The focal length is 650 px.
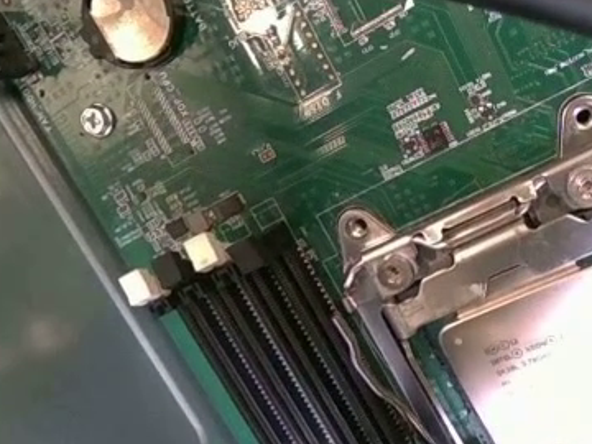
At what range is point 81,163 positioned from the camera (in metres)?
0.175

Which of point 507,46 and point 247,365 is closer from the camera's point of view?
point 507,46

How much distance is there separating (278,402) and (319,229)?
49 millimetres

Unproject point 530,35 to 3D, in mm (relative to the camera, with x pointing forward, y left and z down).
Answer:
(132, -48, -39)

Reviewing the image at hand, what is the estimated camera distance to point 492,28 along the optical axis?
0.134 m

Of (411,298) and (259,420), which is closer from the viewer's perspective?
(411,298)

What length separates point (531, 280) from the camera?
5.42 inches

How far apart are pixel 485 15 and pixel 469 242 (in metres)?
0.048

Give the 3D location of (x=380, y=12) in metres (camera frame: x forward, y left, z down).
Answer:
(0.141, -0.018, -0.045)

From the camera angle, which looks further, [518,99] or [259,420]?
[259,420]

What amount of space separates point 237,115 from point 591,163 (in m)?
0.081

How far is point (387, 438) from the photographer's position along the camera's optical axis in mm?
166

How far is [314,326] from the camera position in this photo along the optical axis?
162mm

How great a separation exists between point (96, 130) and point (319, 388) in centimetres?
8.6

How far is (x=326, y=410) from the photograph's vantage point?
6.63 inches

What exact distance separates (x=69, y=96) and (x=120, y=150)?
1.8 cm

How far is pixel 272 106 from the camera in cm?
15.4

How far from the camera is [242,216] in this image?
0.164 m

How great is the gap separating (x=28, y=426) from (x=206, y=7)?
0.099 meters

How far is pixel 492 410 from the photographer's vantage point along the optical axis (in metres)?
0.148

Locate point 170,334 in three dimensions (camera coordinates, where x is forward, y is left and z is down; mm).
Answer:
(179, 34, 31)
